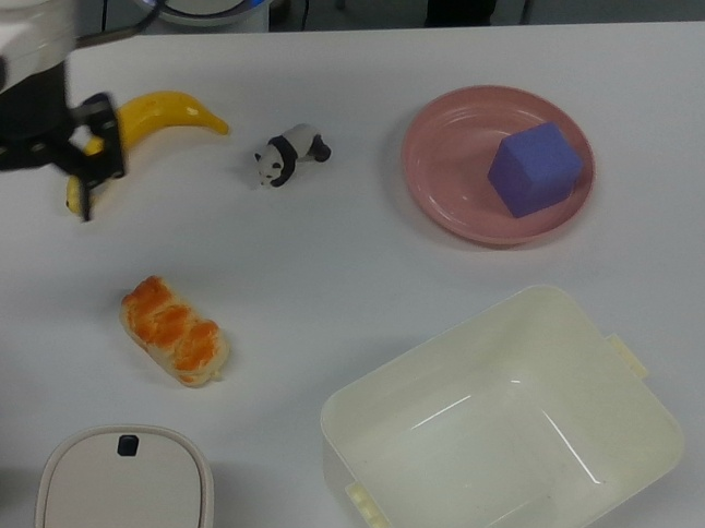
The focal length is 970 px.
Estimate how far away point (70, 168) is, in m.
0.68
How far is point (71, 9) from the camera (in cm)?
56.7
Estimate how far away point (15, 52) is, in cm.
54.7
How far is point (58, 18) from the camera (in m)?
0.56
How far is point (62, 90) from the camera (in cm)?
61.4
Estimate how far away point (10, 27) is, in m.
0.54
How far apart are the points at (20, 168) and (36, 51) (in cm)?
13.1
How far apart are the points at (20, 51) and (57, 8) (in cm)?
3.2
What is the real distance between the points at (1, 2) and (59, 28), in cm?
4.3
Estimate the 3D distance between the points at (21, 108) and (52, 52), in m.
0.04
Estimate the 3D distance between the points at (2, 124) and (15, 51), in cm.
7.0
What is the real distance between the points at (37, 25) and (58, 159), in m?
0.13
